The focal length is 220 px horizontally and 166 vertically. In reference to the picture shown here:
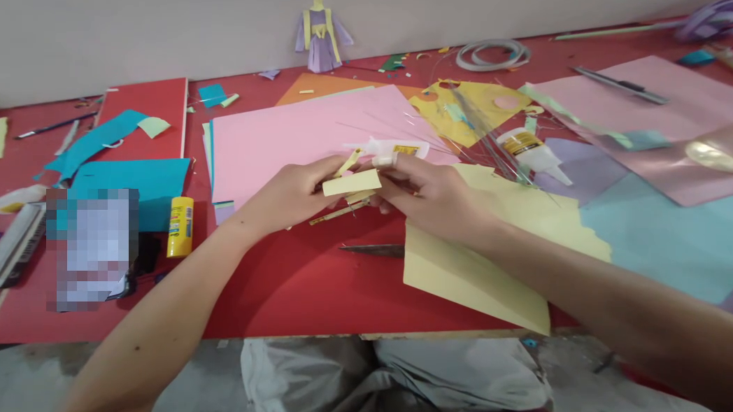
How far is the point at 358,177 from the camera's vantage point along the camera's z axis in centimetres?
18.9

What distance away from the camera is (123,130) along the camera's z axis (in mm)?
263

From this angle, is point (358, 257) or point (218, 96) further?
point (218, 96)

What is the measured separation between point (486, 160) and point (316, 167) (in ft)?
0.77

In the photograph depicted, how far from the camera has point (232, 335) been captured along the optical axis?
0.20m

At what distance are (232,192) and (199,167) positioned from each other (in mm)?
91

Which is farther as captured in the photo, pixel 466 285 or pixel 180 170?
pixel 180 170

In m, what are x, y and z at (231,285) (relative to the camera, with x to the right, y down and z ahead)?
(-0.146, 0.117, 0.214)

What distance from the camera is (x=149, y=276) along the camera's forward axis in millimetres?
195

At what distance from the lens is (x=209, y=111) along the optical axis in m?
0.32

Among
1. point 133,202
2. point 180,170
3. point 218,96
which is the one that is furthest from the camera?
point 218,96

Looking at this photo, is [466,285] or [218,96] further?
[218,96]

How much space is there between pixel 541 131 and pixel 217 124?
0.46 meters

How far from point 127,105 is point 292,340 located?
592 millimetres

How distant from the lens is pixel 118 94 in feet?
0.96

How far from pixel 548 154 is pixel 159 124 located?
0.54 meters

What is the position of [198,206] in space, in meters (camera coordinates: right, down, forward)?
(-0.224, 0.002, 0.250)

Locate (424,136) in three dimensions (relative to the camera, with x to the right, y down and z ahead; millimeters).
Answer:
(75, -128, 331)

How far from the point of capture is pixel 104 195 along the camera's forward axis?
0.19 meters

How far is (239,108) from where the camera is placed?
32.5 centimetres

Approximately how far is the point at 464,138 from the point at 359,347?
452mm

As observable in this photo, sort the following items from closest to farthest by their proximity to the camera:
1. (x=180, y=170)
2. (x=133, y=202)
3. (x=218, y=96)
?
1. (x=133, y=202)
2. (x=180, y=170)
3. (x=218, y=96)

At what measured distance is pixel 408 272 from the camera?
0.22 m
